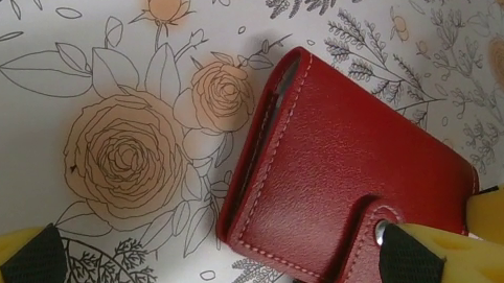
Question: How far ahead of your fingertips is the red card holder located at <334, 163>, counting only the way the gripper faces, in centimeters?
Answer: approximately 4.9 cm

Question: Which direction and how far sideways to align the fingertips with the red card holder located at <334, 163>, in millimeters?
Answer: right: 40 mm

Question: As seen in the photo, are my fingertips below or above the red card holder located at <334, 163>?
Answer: below

